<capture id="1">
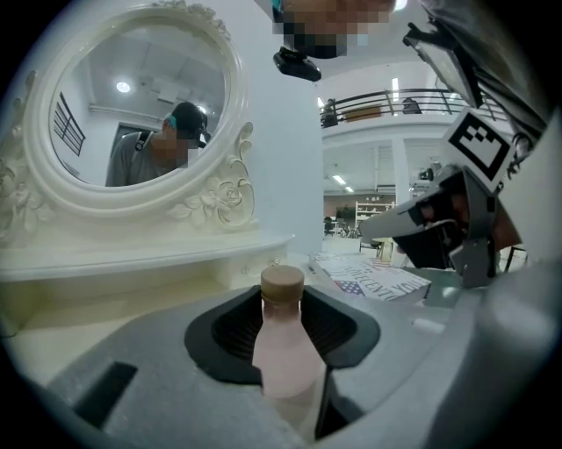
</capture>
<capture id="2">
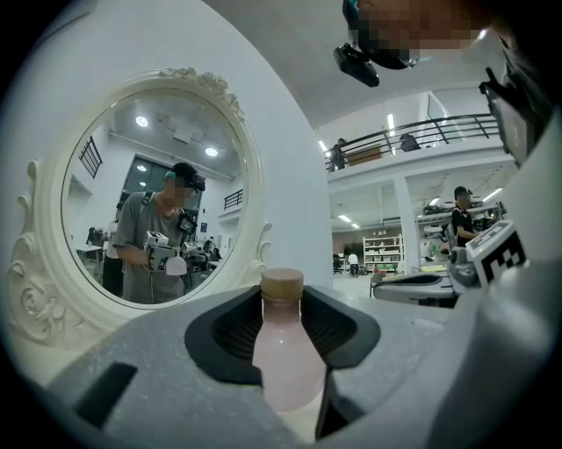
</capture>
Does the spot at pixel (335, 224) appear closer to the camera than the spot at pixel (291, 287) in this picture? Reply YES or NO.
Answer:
NO.
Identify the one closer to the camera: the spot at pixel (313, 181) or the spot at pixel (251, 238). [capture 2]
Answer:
The spot at pixel (251, 238).
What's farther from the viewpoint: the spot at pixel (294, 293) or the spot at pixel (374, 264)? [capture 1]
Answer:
The spot at pixel (374, 264).
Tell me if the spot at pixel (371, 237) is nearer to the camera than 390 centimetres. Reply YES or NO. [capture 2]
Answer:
NO.
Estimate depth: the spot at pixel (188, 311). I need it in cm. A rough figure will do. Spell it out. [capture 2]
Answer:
Six centimetres.
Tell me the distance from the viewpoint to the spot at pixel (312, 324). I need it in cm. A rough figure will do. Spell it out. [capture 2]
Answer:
Nine centimetres.
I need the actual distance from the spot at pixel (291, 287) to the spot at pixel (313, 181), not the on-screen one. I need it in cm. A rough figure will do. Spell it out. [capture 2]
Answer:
Eighty-four centimetres.
